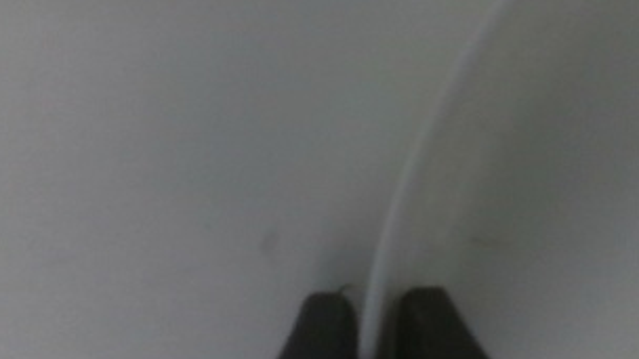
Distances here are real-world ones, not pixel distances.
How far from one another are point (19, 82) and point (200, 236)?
1.07 inches

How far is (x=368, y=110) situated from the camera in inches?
4.40

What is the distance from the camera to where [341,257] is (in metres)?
0.116

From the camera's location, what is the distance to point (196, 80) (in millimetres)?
110

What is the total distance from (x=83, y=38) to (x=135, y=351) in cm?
3.8

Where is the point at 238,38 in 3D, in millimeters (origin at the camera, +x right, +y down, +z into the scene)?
(-9, -16, 109)

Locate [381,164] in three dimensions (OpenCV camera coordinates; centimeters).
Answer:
(0.7, -0.2, 11.4)

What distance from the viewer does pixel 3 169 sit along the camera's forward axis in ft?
0.362

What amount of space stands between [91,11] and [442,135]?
0.043 meters

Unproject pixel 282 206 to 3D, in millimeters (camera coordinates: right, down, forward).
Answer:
(-4, 3, 115)

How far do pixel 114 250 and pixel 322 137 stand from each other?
0.092 feet

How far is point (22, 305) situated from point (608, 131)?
7.3cm

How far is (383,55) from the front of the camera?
11.0 centimetres

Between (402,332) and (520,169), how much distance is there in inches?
0.99

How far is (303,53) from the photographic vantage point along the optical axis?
0.110m

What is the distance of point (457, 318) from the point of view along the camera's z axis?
0.107 metres

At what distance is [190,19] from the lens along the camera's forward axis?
108 mm

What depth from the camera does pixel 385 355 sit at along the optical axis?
0.118 m
